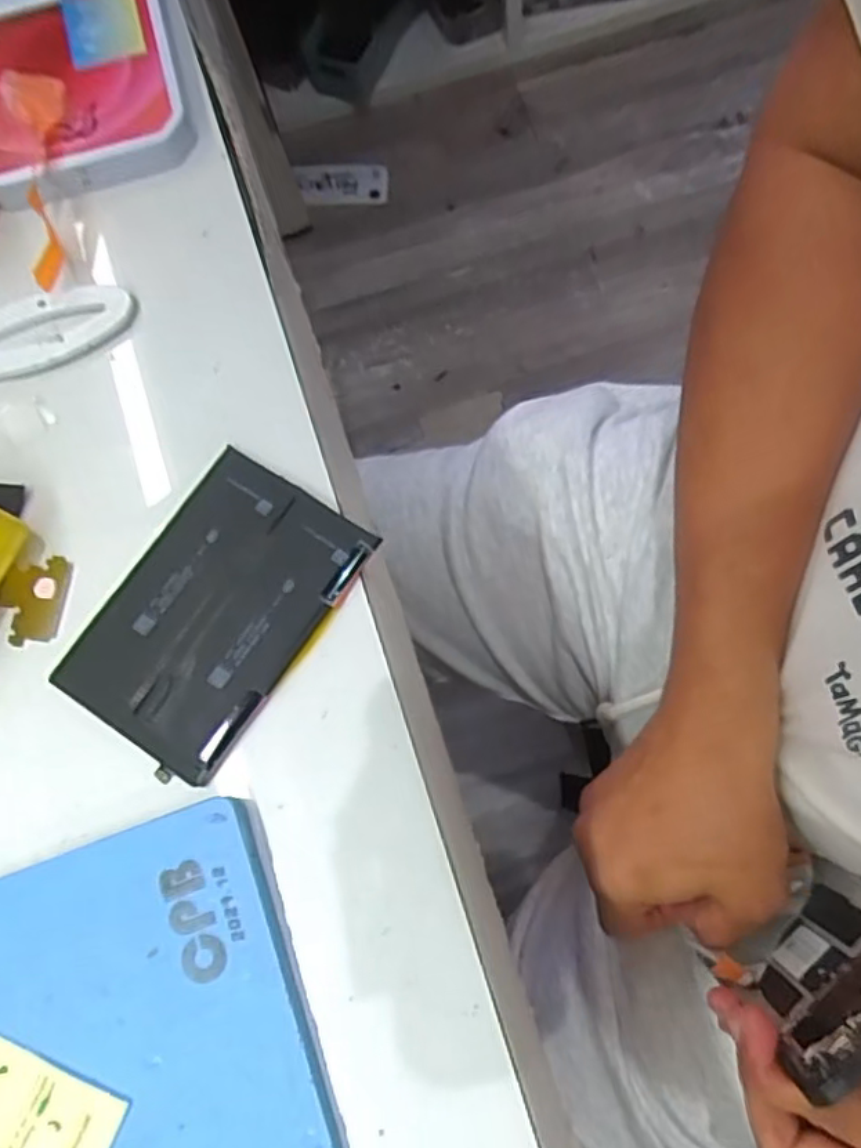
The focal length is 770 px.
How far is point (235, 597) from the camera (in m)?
0.27
